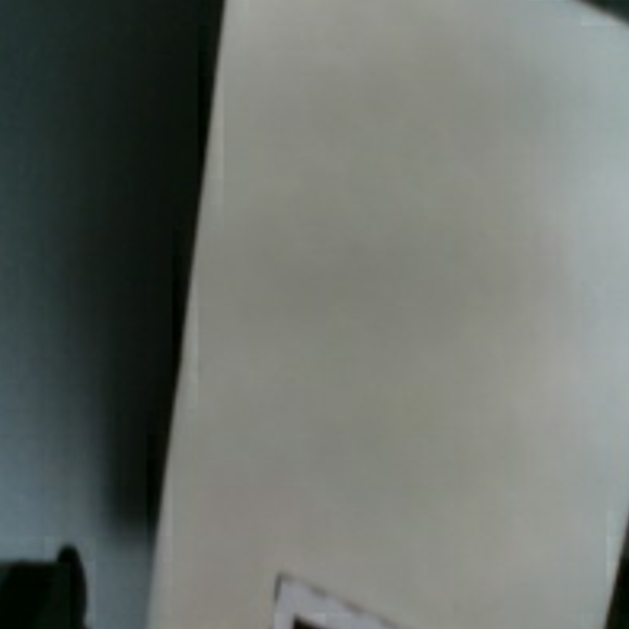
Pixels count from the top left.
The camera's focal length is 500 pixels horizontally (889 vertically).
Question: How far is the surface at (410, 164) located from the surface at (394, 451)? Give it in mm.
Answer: Around 24 millimeters.

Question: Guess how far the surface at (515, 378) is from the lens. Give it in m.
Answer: Around 0.076 meters.

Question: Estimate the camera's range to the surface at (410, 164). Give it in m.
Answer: Around 0.074 meters.

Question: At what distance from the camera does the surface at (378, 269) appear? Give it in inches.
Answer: Around 2.9 inches.

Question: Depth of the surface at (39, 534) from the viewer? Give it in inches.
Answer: Around 4.1 inches.

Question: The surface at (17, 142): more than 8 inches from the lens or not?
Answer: No.

